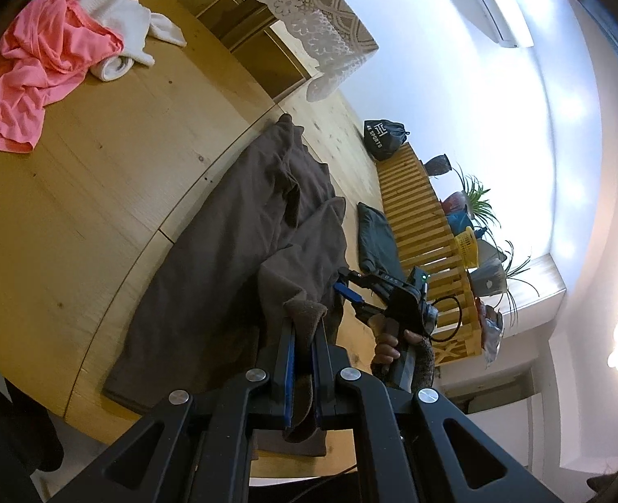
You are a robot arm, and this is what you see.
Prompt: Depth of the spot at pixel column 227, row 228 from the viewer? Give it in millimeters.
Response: roughly 283 millimeters

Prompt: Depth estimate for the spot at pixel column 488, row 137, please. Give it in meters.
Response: roughly 1.466 meters

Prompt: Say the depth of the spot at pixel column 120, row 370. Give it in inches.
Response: roughly 5.5 inches

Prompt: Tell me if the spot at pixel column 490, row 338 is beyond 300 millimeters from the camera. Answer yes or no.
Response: yes

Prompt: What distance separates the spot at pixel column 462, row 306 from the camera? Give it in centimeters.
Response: roughly 70.4 centimeters

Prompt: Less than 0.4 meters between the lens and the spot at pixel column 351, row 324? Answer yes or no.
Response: no

